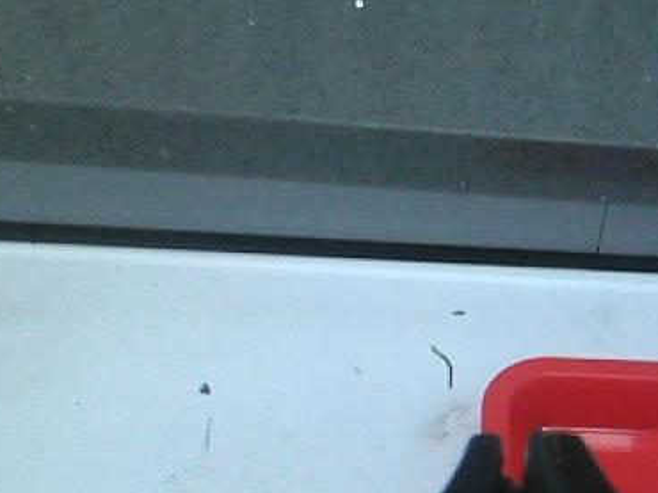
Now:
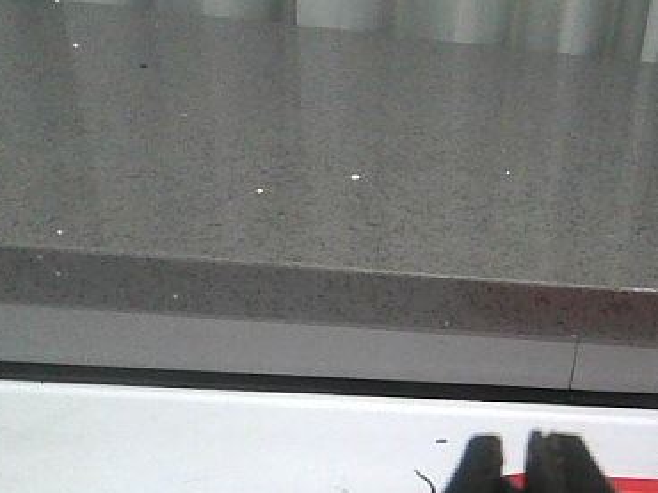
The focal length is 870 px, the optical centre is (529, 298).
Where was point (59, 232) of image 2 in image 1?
[29, 78]
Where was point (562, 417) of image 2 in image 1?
[588, 285]
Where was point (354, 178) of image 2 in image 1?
[358, 5]
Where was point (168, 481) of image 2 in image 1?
[170, 356]
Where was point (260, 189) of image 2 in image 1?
[252, 21]
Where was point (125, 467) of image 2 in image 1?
[124, 340]
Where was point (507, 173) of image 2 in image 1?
out of view
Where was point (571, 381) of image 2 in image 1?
[600, 245]
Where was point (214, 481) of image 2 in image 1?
[218, 358]
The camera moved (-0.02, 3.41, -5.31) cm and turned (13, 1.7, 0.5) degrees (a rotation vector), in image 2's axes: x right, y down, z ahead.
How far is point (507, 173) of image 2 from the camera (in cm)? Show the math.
In image 1: out of view, so can't triangulate
Depth by eye ≈ 72.9 cm
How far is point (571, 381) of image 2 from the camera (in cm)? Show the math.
In image 1: (600, 245)
Lens distortion: small
Corrected for the turn = (600, 245) rotated by (-13, -1.7, -0.5) degrees = (575, 443)
Shift in y = 443 - 381 = 62 px
Pixels from centre = 443 - 298 = 145 px
Depth = (focal length · move down - pixels from centre · move ahead) / shift = (870 · 3.41 - 145 · (-5.31)) / 62 = (2966.7 - (-769.95)) / 62 = 3736.65 / 62 = 60.3 cm
